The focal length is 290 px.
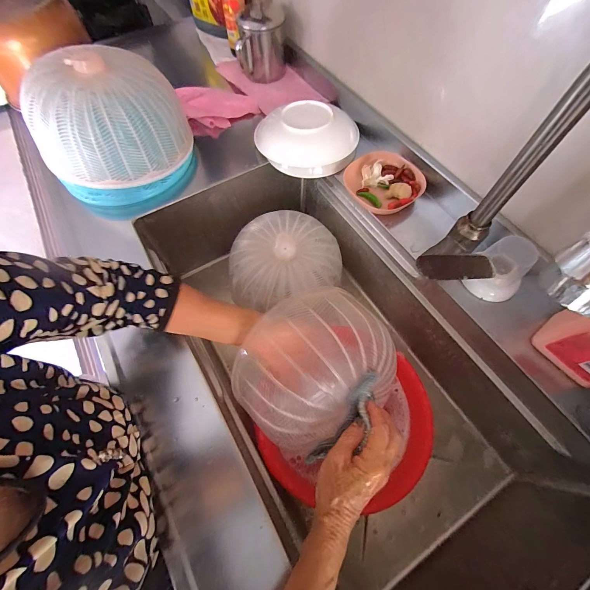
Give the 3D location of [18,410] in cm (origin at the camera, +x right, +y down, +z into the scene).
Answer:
(-20.8, 8.7, 21.6)

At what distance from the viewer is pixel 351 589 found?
0.43 m

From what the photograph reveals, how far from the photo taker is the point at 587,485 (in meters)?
0.38

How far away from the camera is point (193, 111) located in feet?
1.96

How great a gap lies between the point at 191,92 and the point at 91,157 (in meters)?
0.30

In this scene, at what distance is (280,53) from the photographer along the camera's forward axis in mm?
652

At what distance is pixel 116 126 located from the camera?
444 millimetres

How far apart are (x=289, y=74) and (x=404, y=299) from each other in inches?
23.37

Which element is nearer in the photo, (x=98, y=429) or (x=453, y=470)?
(x=98, y=429)

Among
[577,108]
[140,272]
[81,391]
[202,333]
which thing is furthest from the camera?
[202,333]

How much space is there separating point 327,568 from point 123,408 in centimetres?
26.3

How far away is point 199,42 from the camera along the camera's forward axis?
2.496 feet

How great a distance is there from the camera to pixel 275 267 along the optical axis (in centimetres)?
52.3

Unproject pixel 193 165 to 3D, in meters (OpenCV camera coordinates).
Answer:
(-0.200, -0.257, 0.568)

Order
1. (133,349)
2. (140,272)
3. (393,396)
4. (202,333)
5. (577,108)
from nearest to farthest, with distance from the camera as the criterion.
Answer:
(577,108) → (140,272) → (202,333) → (133,349) → (393,396)

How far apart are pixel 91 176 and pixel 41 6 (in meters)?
0.42

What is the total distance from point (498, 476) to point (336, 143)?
65.1cm

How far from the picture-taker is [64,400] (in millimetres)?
260

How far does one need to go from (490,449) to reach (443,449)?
8.1 cm

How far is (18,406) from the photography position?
0.715ft

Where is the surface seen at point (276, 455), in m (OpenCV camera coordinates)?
(-0.028, 0.253, 0.451)

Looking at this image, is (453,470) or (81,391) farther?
(453,470)

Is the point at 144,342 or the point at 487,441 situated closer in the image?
the point at 144,342
